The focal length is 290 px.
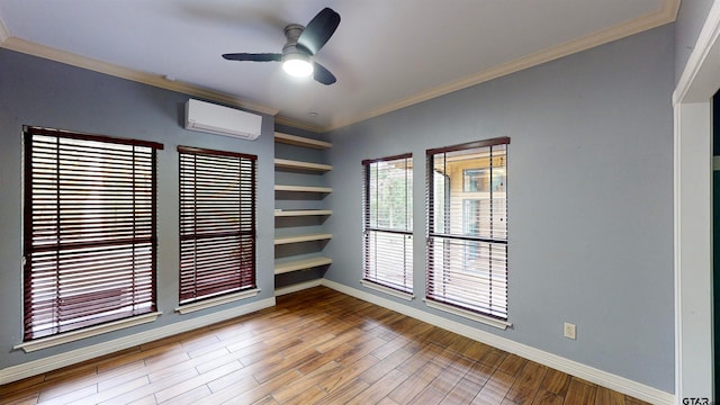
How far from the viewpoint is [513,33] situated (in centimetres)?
211

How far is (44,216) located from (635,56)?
15.2 feet

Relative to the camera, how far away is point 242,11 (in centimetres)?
188

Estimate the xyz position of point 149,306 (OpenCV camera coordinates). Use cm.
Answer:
(-210, 104, 288)

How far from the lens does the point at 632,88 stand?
202 cm

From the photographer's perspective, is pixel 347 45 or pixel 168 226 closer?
pixel 347 45

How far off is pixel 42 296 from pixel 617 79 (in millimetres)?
4746

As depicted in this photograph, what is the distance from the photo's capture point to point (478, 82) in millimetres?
2824

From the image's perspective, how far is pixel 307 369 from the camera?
2.36 meters

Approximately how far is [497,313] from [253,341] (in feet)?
7.78

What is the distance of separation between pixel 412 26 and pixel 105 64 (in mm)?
2670

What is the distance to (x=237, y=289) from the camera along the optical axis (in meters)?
3.49

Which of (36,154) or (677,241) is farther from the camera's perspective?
(36,154)

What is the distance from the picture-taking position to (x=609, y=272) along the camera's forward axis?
6.97 feet

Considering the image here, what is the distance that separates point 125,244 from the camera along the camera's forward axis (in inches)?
107

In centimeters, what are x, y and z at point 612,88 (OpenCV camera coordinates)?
(183, -83, 210)

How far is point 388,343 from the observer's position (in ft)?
9.19

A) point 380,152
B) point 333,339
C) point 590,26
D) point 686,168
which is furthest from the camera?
point 380,152

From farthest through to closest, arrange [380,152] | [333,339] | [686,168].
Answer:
[380,152] → [333,339] → [686,168]

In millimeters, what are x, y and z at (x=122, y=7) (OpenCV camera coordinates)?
(-1504, -1234, 1827)

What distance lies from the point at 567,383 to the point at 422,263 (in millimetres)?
1569

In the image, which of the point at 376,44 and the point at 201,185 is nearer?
the point at 376,44

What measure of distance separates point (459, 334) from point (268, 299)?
235 cm
